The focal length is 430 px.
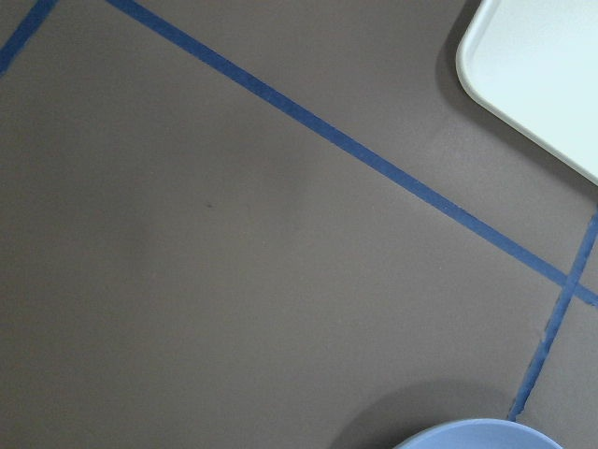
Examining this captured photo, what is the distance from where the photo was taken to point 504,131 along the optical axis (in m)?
0.318

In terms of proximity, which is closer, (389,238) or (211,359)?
(211,359)

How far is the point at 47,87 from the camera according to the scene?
10.23 inches

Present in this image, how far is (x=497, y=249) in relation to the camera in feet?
1.018

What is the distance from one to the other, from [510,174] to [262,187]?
7.17 inches

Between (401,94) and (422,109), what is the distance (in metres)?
0.019

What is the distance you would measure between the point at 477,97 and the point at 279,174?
154 mm

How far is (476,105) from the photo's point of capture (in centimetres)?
31.5

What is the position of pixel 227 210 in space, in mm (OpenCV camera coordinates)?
(-45, -10, 275)

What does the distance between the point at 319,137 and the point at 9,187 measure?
0.189m

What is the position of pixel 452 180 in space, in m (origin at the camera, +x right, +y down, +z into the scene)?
(0.108, -0.033, 0.307)

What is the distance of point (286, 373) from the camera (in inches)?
10.82

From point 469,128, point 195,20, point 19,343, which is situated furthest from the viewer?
point 469,128

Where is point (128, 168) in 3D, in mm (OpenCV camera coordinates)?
(-104, -36, 265)

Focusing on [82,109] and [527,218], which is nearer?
[82,109]

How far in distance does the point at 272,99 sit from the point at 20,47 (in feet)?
0.504

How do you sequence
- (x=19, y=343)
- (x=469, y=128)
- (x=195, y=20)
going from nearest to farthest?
(x=19, y=343), (x=195, y=20), (x=469, y=128)

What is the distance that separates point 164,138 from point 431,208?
7.20 inches

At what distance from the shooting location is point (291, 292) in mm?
279

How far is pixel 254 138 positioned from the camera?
281mm

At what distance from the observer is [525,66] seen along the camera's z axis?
0.323m

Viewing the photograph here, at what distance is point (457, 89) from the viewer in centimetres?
31.3
